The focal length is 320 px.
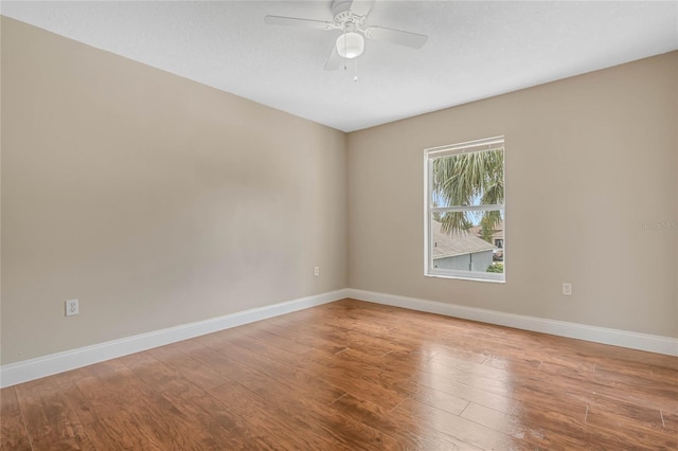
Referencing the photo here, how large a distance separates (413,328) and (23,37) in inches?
156

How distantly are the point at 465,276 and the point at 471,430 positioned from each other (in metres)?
2.41

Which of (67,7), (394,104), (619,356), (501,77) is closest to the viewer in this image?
(67,7)

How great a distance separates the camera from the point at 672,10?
2121 millimetres

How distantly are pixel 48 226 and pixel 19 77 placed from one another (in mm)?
1042

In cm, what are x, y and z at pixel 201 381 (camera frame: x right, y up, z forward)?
(-95, -108, 223)

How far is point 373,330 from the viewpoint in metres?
3.29

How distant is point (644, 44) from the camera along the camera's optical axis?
253 cm

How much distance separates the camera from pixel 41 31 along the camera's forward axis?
7.63 ft

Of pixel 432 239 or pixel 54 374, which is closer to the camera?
pixel 54 374

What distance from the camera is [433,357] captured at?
102 inches

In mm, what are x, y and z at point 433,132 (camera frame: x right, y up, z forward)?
(1187, 1160, 4035)

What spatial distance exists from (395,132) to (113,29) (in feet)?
10.4

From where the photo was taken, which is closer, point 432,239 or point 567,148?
point 567,148

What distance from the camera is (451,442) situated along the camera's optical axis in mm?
1573

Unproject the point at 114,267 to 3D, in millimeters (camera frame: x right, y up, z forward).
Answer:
(-1840, -344, 2646)

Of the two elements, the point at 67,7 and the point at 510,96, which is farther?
the point at 510,96

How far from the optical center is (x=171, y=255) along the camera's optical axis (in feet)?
9.79

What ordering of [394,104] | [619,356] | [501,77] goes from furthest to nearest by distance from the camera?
1. [394,104]
2. [501,77]
3. [619,356]

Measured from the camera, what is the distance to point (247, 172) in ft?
11.9

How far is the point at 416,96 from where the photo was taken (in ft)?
11.7

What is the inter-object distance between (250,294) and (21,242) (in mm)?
1957

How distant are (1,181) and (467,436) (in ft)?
10.7
